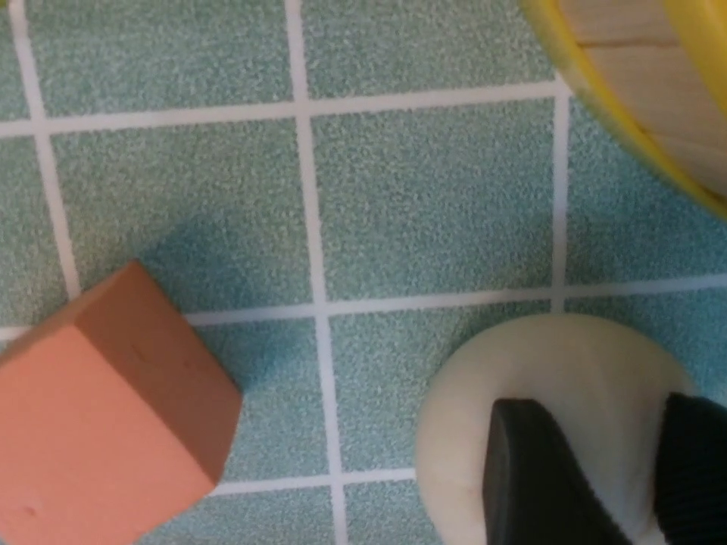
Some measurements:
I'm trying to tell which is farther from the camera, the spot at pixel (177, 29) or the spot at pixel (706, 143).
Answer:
the spot at pixel (177, 29)
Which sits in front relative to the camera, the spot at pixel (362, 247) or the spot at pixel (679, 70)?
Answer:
the spot at pixel (679, 70)
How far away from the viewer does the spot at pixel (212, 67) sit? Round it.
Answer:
5 inches
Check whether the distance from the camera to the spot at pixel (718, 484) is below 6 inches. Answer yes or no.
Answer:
yes
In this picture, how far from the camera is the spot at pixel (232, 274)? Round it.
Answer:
5 inches
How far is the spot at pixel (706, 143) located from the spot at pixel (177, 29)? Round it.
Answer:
3 inches
